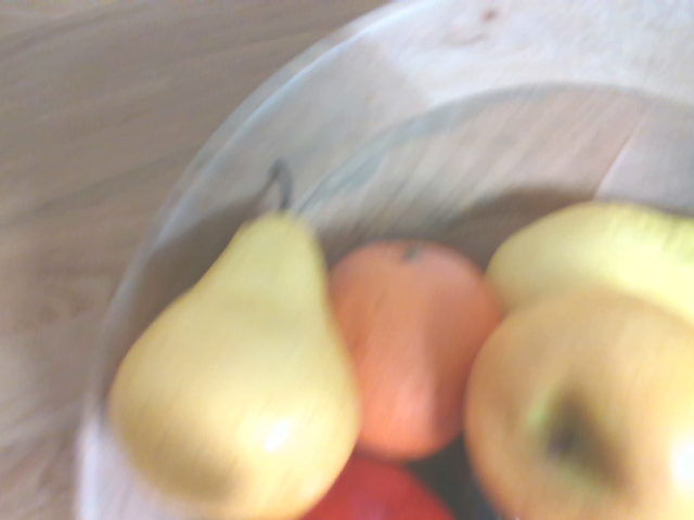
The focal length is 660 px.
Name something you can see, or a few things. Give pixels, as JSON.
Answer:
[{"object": "tapered yellow fruit", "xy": [233, 373]}, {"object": "basket", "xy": [185, 183]}]

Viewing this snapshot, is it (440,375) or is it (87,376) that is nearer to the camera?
(440,375)

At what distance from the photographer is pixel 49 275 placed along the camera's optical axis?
1.031 ft

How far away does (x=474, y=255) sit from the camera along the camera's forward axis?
11.58 inches

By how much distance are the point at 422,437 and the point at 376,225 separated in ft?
0.345

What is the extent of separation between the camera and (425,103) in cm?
28.0

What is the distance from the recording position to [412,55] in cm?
27.3

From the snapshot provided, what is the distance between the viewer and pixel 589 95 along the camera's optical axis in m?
0.279

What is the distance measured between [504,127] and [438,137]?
2.8 cm

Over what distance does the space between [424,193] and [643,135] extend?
0.313ft

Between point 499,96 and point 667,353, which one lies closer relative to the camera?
point 667,353

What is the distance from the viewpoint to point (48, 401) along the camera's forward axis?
0.314m

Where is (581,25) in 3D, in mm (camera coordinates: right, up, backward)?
(94, 92, -268)

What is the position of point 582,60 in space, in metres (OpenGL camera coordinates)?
(0.097, 0.080, -0.273)

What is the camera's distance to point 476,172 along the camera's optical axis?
288 mm

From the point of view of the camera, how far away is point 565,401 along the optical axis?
0.610 feet

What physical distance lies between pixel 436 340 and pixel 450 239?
8.4 centimetres
